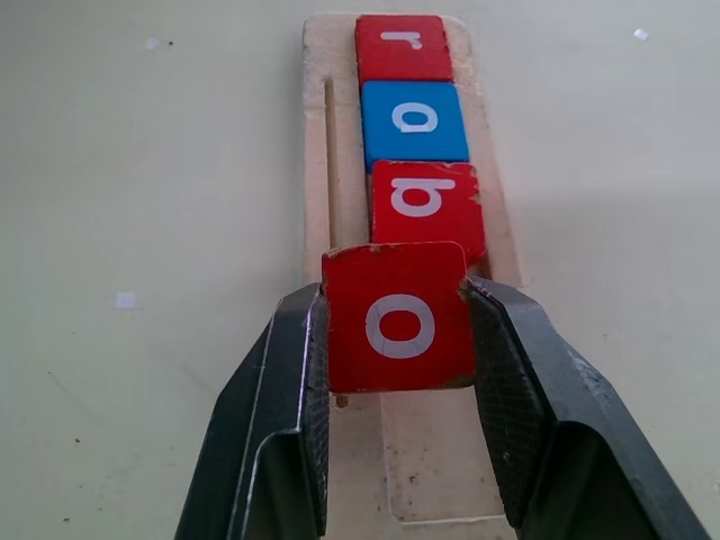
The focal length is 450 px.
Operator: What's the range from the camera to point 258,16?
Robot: 0.168 metres.
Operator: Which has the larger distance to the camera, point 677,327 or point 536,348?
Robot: Point 677,327.
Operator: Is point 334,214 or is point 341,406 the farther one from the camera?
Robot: Point 334,214.
